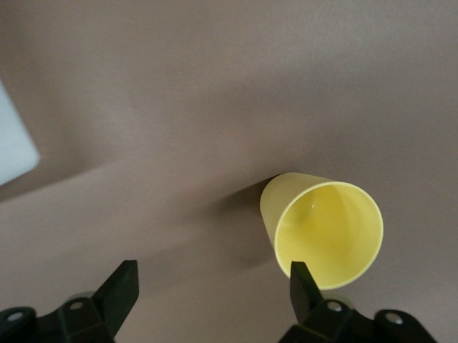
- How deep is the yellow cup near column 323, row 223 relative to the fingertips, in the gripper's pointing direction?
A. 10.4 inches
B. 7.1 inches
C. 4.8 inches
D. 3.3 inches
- D
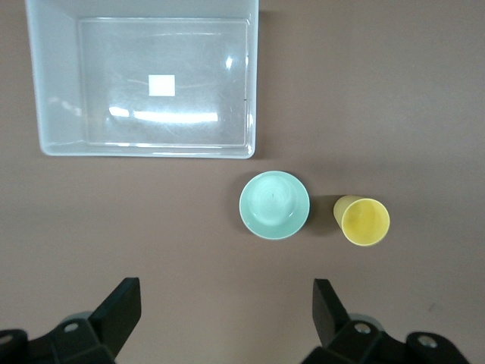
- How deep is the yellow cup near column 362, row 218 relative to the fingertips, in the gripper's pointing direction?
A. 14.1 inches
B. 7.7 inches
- A
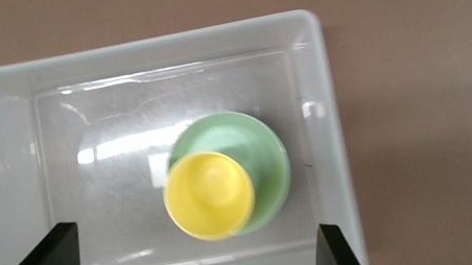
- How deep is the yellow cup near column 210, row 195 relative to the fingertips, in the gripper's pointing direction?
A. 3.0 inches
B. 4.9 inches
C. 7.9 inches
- C
